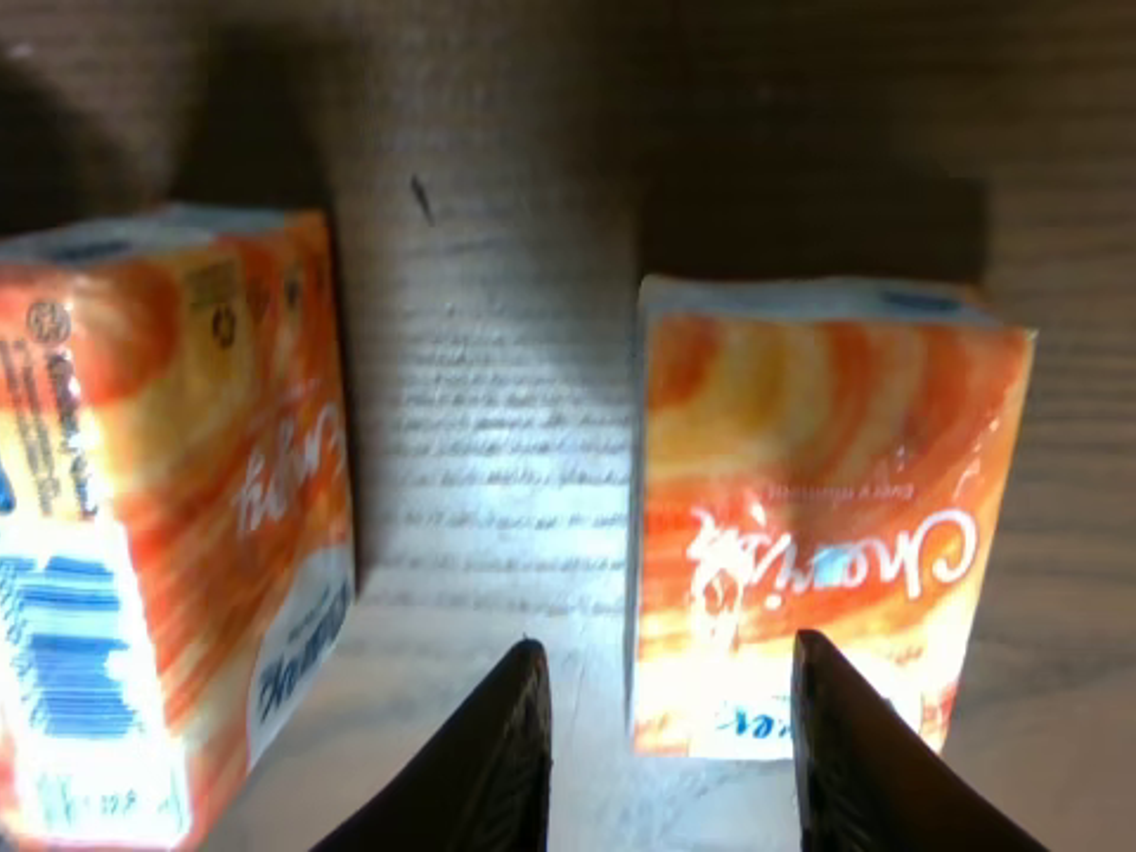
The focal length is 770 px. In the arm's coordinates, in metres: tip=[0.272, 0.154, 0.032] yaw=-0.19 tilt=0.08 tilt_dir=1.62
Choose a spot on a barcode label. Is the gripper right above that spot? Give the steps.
Barcode label: at (98, 749)
Spot straight below the gripper: (657, 630)
Gap right in the image ≈ -0.065 m
Gap up in the image ≈ -0.002 m
Image right, in the arm's axes = (cos(yaw), sin(yaw)) = (cos(-0.19), sin(-0.19)) = (0.982, -0.189)
Image up, in the arm's axes = (-sin(yaw), cos(yaw)) = (0.189, 0.982)
Move = gap right * image right + gap up * image up = -0.065 * (0.982, -0.189) + (-0.002) * (0.189, 0.982) = (-0.064, 0.010) m
Goal = tip + move = (0.272, 0.154) + (-0.064, 0.010) = (0.208, 0.164) m
Distance to move = sqrt((-0.064)^2 + 0.010^2) = 0.065 m
Lined up (within 0.02 m)? 0.065 >= 0.02, so no
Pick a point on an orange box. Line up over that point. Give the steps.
Orange box: at (838, 386)
Spot straight below the gripper: (657, 630)
Gap right in the image ≈ 0.024 m
Gap up in the image ≈ 0.036 m
Image right, in the arm's axes = (cos(yaw), sin(yaw)) = (cos(-0.19), sin(-0.19)) = (0.982, -0.189)
Image up, in the arm's axes = (-sin(yaw), cos(yaw)) = (0.189, 0.982)
Move = gap right * image right + gap up * image up = 0.024 * (0.982, -0.189) + 0.036 * (0.189, 0.982) = (0.030, 0.031) m
Goal = tip + move = (0.272, 0.154) + (0.030, 0.031) = (0.302, 0.185) m
Distance to move = sqrt(0.030^2 + 0.031^2) = 0.043 m
Already lined up (within 0.02 m)? 0.043 >= 0.02, so no
